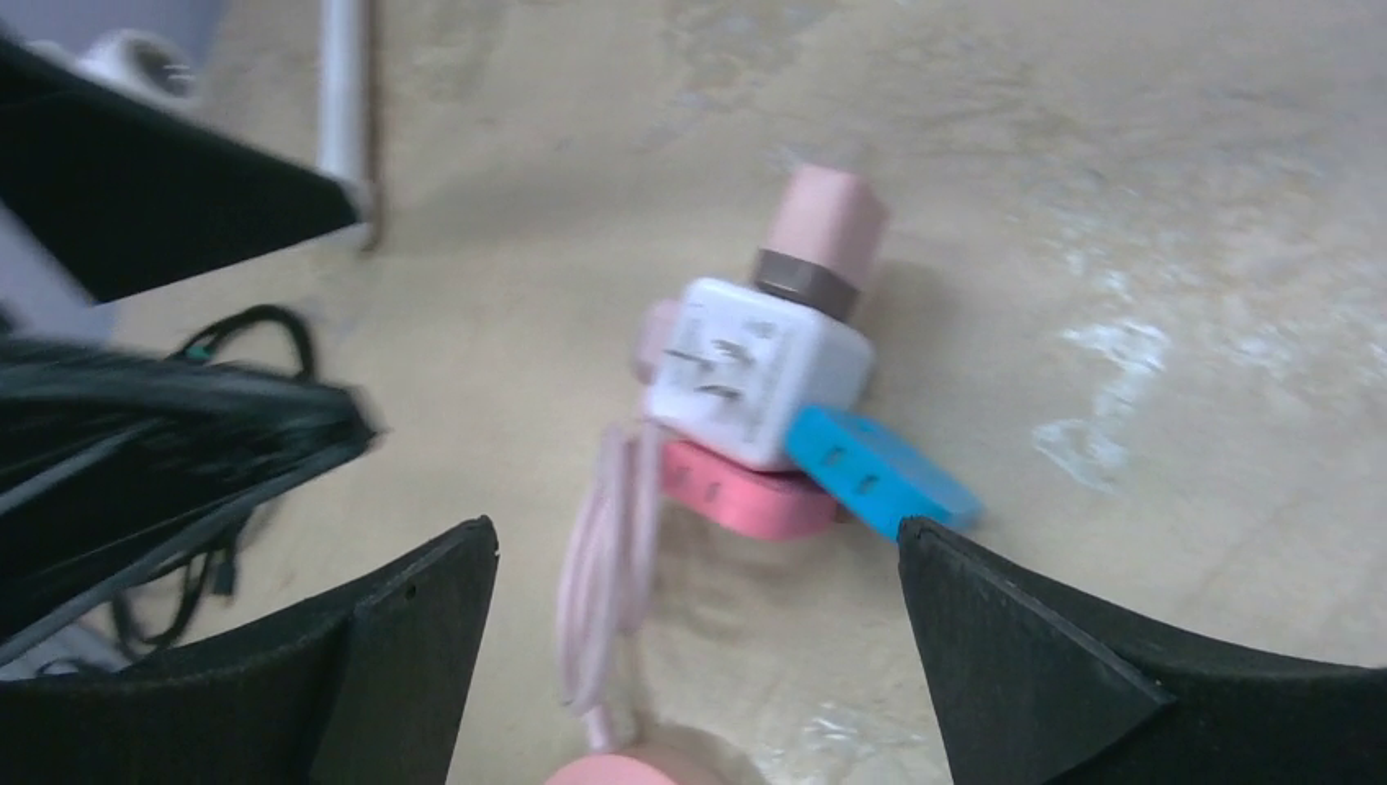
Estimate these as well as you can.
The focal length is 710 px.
what's the real distance the blue block located at <844, 448> to the pink charger block located at <763, 506>
Report lengths in mm. Digits only. -> 33
Any idea how wide the pink charger block located at <763, 506> is in mm? Digits only. -> 19
Longest visible extent of the pink charger block located at <763, 506> in mm? Digits only. -> 61
